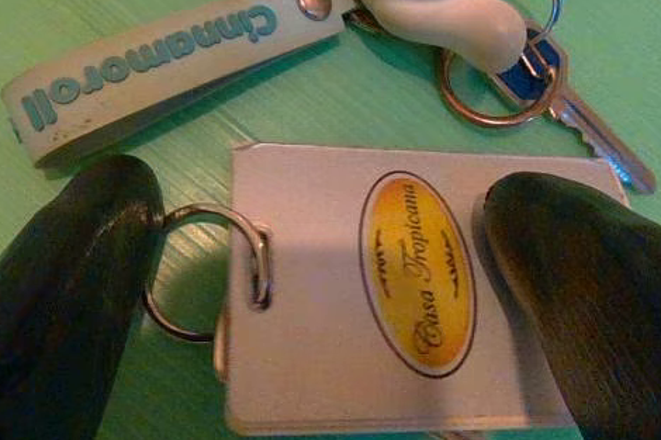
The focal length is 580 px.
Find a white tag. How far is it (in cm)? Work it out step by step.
Pixel: (390, 331)
Edge pixels: (418, 429), (430, 154)
Size in the image = √((430 − 418)² + (429 − 154)²) = 275 px
Actual size ≈ 4.8 cm
Depth = focal length × actual size / size in the image = 580 × 4.8 / 275 = 10.1 cm
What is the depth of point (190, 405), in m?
0.093
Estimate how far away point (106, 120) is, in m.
0.095
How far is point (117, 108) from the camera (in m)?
0.095
